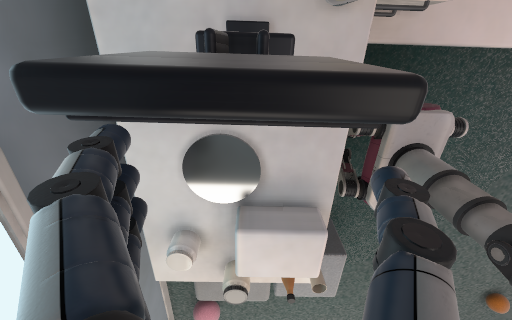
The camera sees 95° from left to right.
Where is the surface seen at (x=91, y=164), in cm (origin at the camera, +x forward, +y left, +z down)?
(8.1, 5.7, 0.2)

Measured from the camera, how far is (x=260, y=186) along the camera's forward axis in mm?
818

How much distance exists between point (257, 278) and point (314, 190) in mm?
508

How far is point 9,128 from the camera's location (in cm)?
76.8

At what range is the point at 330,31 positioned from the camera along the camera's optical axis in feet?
1.984

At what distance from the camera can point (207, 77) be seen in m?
0.133

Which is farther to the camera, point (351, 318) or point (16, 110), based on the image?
point (351, 318)

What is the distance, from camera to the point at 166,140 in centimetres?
73.8

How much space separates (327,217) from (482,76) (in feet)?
4.602

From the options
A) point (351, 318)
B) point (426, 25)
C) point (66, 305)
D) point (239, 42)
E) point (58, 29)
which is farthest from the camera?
point (351, 318)

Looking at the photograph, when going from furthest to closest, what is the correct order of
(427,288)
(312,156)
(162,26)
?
(312,156)
(162,26)
(427,288)

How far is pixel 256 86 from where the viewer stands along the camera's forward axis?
13.4cm

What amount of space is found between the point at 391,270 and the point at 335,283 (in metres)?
1.877

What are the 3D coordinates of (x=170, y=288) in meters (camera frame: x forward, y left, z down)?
(2.266, 0.829, 1.247)

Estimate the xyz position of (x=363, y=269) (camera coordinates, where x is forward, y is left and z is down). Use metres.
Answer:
(2.159, -0.994, 1.012)

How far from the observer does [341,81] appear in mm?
134

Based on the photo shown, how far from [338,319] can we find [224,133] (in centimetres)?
271.7

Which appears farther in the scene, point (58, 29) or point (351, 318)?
point (351, 318)

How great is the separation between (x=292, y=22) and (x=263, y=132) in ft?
0.998

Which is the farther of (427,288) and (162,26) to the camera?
(162,26)

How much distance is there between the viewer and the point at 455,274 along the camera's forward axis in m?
2.196

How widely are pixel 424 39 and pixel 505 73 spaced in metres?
0.751

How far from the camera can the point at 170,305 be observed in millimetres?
2358
